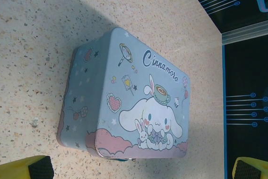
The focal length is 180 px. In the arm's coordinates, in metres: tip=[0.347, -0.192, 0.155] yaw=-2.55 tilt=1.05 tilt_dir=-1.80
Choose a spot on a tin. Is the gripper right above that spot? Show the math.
Tin: at (129, 93)
Spot straight below the gripper: (28, 146)
Gap right in the image ≈ 0.063 m
Gap up in the image ≈ 0.054 m
Image right, in the arm's axes = (cos(yaw), sin(yaw)) = (cos(-2.55), sin(-2.55)) = (-0.830, -0.558)
Image up, in the arm's axes = (-sin(yaw), cos(yaw)) = (0.558, -0.830)
Move = gap right × image right + gap up × image up = 0.063 × (-0.830, -0.558) + 0.054 × (0.558, -0.830) = (-0.022, -0.080) m
Target = tip + move = (0.347, -0.192) + (-0.022, -0.080) = (0.325, -0.272) m
Distance to move = √((-0.022)² + (-0.080)²) = 0.083 m
Lined up (within 0.02 m)? 0.083 ≥ 0.02, so no
